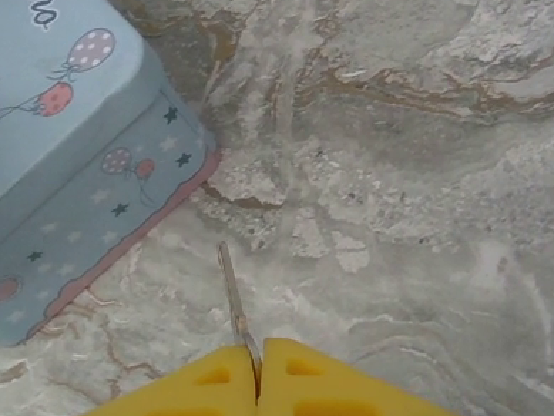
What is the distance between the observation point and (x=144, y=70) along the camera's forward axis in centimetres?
16.4

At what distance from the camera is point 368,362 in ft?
0.62

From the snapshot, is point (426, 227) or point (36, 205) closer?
point (36, 205)

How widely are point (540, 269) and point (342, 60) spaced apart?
0.365 feet

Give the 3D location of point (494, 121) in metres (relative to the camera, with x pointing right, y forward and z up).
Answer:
(0.080, 0.205, 0.032)

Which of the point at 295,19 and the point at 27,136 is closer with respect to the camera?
the point at 27,136

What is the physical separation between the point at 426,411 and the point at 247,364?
26mm

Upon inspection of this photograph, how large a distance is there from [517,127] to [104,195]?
0.489ft

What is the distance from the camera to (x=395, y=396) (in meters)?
0.07

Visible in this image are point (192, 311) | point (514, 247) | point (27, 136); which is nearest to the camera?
point (27, 136)

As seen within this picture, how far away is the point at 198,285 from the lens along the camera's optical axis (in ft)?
0.71

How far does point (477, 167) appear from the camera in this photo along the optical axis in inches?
7.91

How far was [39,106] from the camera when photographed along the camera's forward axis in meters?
0.17

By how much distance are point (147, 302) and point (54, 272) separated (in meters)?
0.04

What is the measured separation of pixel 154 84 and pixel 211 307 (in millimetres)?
87

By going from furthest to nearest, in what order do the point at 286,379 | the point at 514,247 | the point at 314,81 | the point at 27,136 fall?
the point at 314,81 > the point at 514,247 > the point at 27,136 > the point at 286,379

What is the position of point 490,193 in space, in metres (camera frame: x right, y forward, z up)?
(0.074, 0.196, 0.005)

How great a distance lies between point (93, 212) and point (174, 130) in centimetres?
4.1

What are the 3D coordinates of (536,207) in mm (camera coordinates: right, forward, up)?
(87, 190, 1)

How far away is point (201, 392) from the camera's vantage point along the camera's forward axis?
0.250ft

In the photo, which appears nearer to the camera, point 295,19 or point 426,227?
point 426,227

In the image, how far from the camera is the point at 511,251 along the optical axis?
18.7cm

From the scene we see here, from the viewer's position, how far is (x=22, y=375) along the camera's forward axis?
0.22m
